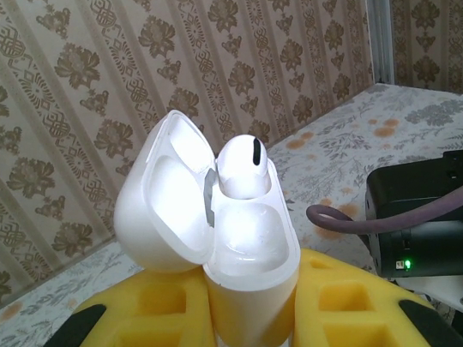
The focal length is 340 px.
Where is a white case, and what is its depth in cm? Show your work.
Position in the image: (247, 254)
Edge pixels: (123, 185), (297, 278)
Size in the image = sqrt((297 - 123)**2 + (278 - 185)**2) = 197 px
Physical size ~ 3.9 cm
Depth = focal length * physical size / size in the image = 340 * 3.9 / 197 = 6.7 cm
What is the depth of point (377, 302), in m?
0.062
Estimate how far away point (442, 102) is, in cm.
71.3
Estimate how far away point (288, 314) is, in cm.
7.0
